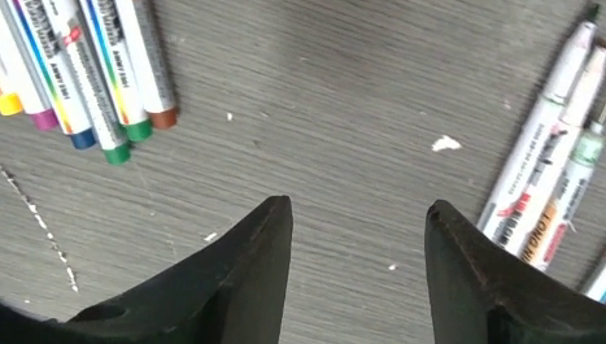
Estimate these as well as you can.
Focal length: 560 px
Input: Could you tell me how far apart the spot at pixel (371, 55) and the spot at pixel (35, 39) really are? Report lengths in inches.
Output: roughly 4.5 in
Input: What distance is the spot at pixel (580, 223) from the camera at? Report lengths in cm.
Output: roughly 22.2 cm
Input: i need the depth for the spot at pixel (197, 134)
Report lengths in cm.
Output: roughly 22.2 cm
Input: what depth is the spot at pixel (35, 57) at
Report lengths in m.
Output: roughly 0.203 m
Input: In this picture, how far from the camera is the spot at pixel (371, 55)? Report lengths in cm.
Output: roughly 19.8 cm
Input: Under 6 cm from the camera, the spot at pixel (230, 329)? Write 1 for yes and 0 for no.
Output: 0
